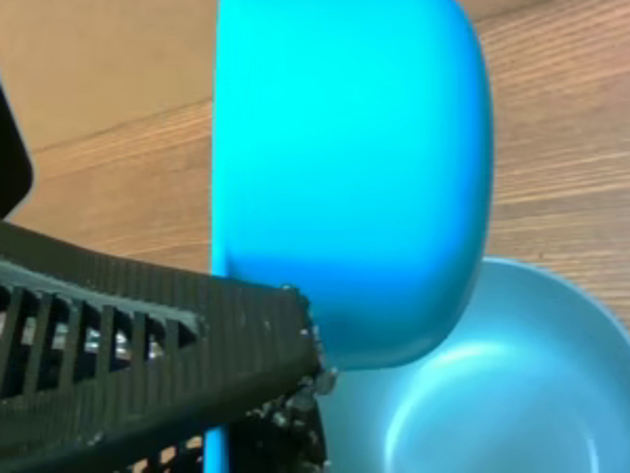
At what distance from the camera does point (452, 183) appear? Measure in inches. Looks like 4.1 in.
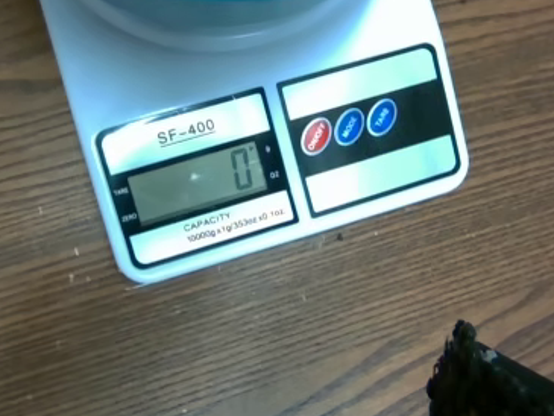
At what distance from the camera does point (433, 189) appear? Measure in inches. Looks like 8.5 in.
